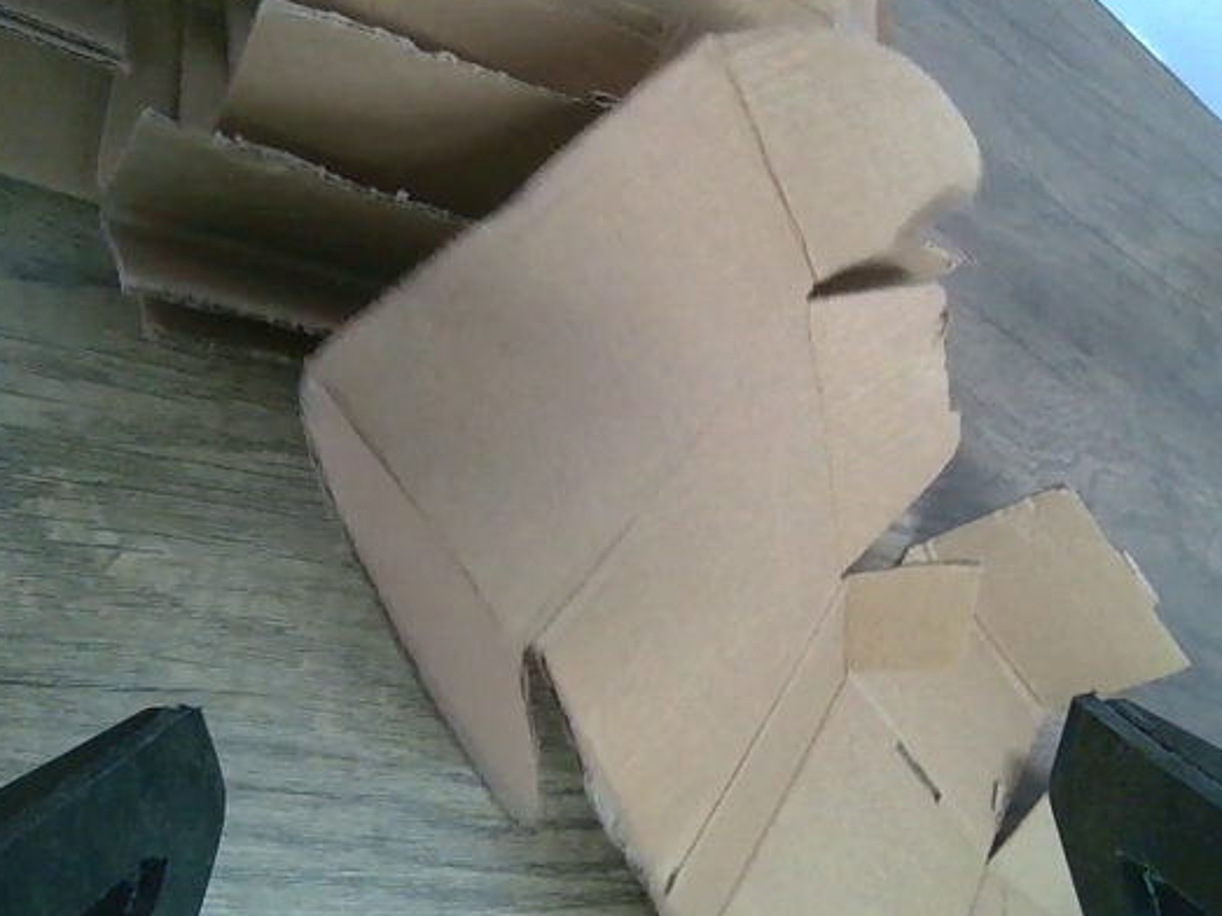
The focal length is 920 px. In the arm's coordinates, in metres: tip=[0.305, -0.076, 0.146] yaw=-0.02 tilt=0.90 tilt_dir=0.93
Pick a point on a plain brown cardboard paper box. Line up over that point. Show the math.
Plain brown cardboard paper box: pixel (545, 398)
Going straight down, the gripper lands at: (270, 711)
Gap right in the image ≈ 0.013 m
Gap up in the image ≈ 0.052 m
Image right, in the arm's axes = (cos(yaw), sin(yaw)) = (cos(-0.02), sin(-0.02)) = (1.000, -0.020)
Image up, in the arm's axes = (-sin(yaw), cos(yaw)) = (0.020, 1.000)
Move = gap right × image right + gap up × image up = 0.013 × (1.000, -0.020) + 0.052 × (0.020, 1.000) = (0.014, 0.052) m
Goal = tip + move = (0.305, -0.076) + (0.014, 0.052) = (0.319, -0.024) m
Distance to move = √(0.014² + 0.052²) = 0.054 m
Lined up already (within 0.02 m)? 0.054 ≥ 0.02, so no
